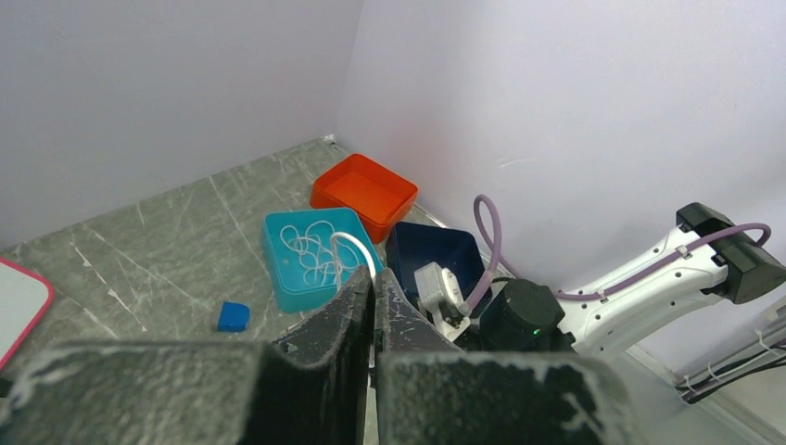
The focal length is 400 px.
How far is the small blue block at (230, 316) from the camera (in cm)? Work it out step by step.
True size ≈ 4.4 cm
Opposite edges: (219, 316), (249, 316)
Apparent size = 249 - 219 = 30 px
Depth = focal length · true size / apparent size = 400 · 4.4 / 30 = 58.7 cm
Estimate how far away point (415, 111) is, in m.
0.93
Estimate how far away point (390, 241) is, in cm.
80.3
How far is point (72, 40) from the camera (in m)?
0.52
